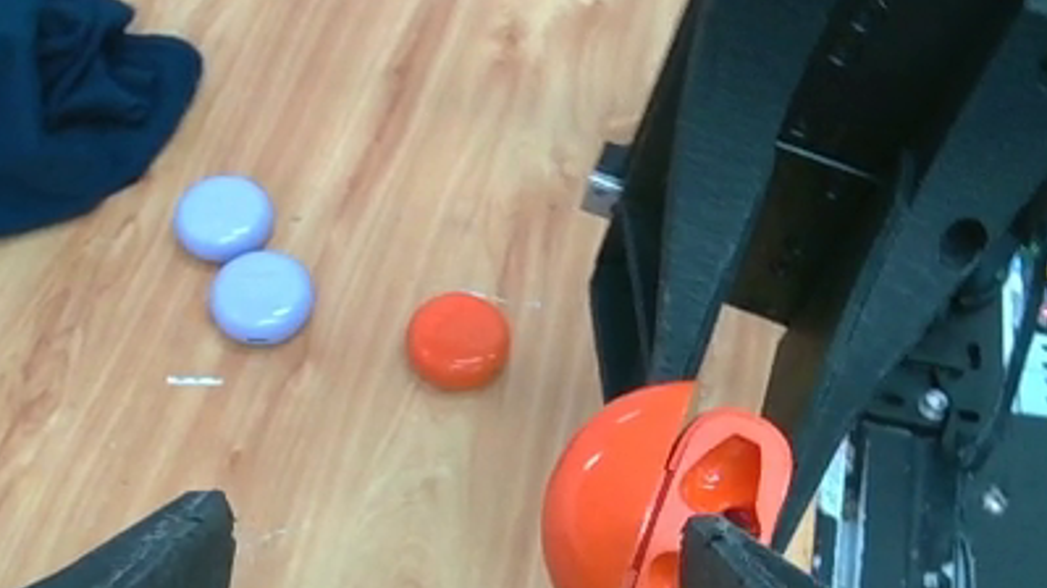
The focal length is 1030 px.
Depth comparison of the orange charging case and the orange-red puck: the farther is the orange-red puck.
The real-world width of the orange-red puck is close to 4.8 centimeters.
